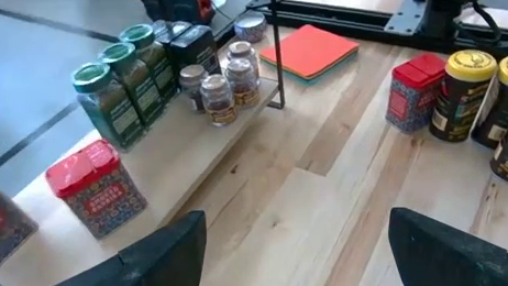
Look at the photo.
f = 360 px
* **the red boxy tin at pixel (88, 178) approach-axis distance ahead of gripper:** 20.6 centimeters
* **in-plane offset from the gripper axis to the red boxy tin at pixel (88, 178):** 17.0 centimeters to the left, then 7.0 centimeters down
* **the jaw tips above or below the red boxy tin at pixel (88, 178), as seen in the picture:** below
